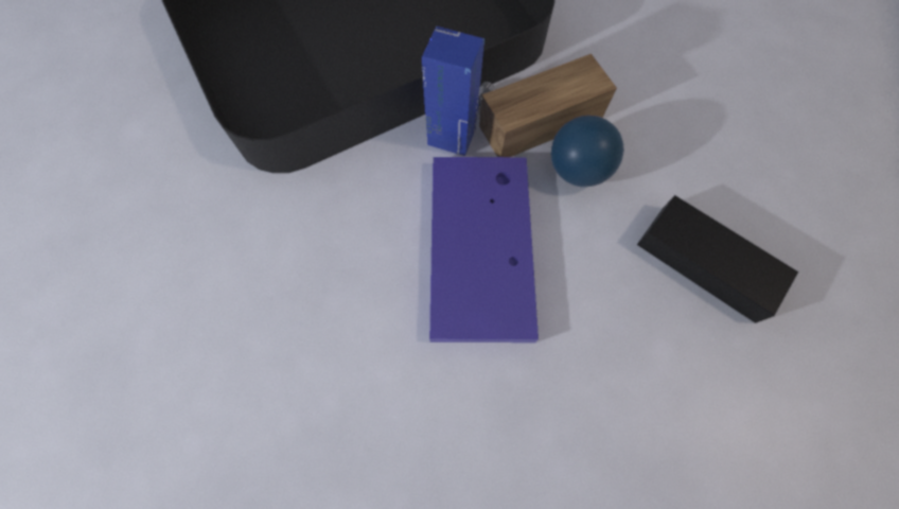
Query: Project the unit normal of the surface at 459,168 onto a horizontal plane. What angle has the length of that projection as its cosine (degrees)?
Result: approx. 90 deg
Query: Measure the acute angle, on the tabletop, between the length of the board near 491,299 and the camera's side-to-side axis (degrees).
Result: approx. 90 deg
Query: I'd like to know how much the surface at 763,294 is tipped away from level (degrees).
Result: approx. 0 deg
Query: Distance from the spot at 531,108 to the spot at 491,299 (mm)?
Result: approx. 186mm
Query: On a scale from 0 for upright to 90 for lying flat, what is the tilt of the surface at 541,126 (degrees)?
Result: approx. 0 deg
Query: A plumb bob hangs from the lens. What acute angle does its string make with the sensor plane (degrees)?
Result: approx. 68 deg
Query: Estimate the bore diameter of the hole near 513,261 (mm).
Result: approx. 9mm
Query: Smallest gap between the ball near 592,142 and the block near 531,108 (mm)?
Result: approx. 10mm
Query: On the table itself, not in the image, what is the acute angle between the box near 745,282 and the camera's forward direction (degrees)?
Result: approx. 52 deg
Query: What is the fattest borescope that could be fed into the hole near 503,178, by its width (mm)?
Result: approx. 15mm
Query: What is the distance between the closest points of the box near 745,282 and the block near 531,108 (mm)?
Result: approx. 115mm
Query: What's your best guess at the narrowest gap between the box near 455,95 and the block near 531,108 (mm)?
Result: approx. 5mm
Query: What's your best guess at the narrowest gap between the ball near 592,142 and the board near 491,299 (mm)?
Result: approx. 24mm
